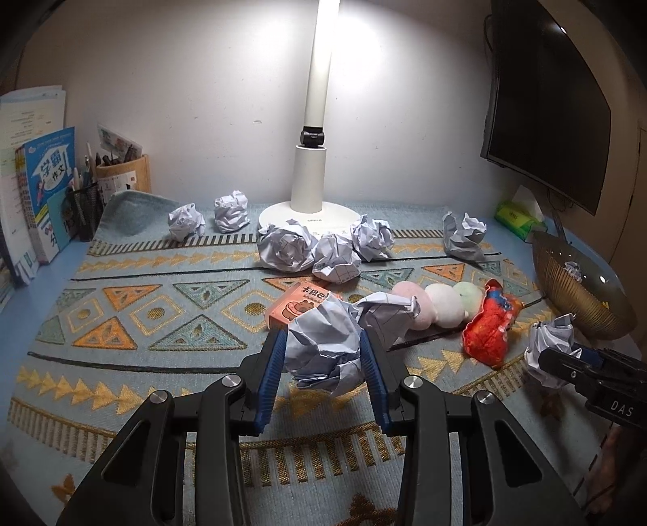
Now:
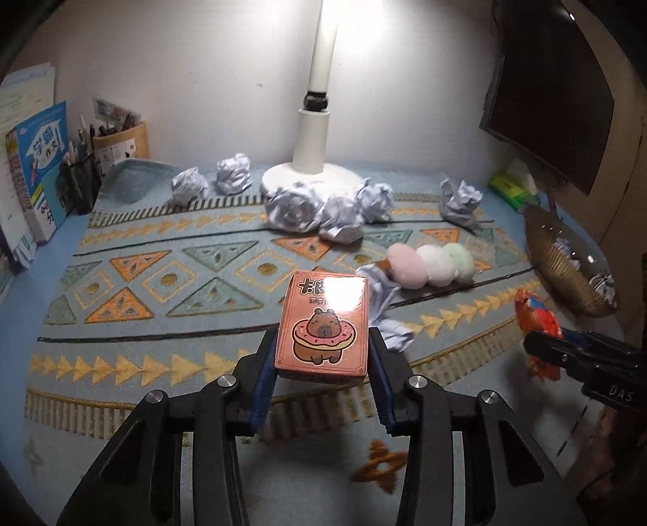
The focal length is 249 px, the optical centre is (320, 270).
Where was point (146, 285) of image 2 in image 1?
[134, 317]
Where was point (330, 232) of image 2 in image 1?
[323, 270]
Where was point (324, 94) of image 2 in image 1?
[320, 129]
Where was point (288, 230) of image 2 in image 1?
[281, 269]
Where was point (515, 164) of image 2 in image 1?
[520, 192]
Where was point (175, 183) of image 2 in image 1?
[171, 218]
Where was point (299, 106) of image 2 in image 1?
[296, 142]
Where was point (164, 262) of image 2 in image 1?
[153, 296]
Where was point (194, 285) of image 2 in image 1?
[179, 320]
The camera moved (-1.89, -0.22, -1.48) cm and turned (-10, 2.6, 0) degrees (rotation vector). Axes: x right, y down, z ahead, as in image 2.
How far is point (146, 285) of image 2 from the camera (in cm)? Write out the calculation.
In image 1: (134, 317)
Lens distortion: too large to triangulate
Depth by eye: about 19.8 cm
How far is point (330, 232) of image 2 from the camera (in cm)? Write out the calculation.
In image 1: (323, 270)
Lens distortion: small
With the camera's turn undone = (323, 270) rotated by (10, -2.6, 0) degrees = (312, 226)
Disparity in x = 312 - 330 = -18 px
Pixels from centre = 312 - 320 = -8 px
Depth = (focal length * move right - pixels from centre * move ahead) / disparity = (249 * (-1.89) - (-8) * (-1.48)) / (-18) = (-470.61 - 11.84) / (-18) = -482.45 / (-18) = 26.8 cm
